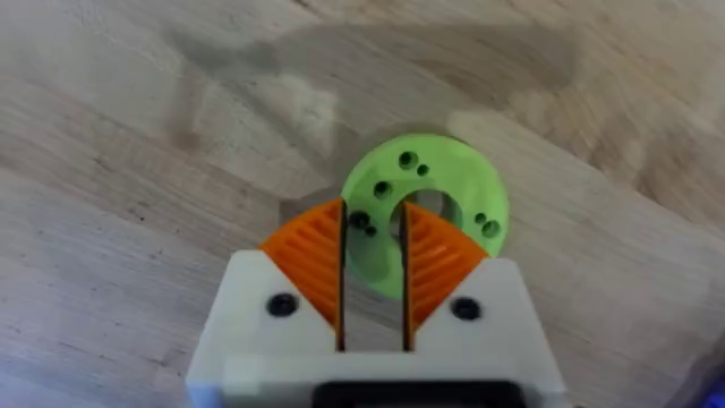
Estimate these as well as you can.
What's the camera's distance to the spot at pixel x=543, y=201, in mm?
From the viewpoint of this photo, the spot at pixel x=543, y=201 is 236 millimeters away.
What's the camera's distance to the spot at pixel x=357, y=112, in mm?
From the viewpoint of this photo, the spot at pixel x=357, y=112 is 214 millimeters away.
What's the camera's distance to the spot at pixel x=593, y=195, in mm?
From the viewpoint of this photo, the spot at pixel x=593, y=195 is 239 millimeters away.
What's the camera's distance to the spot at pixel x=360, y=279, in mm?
From the viewpoint of this photo, the spot at pixel x=360, y=279 is 223 millimeters away.
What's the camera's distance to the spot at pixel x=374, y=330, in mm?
From the viewpoint of this photo, the spot at pixel x=374, y=330 is 244 millimeters away.
